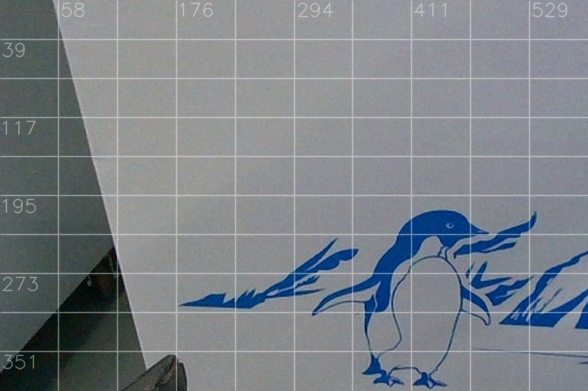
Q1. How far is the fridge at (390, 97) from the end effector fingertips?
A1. 16.7 centimeters

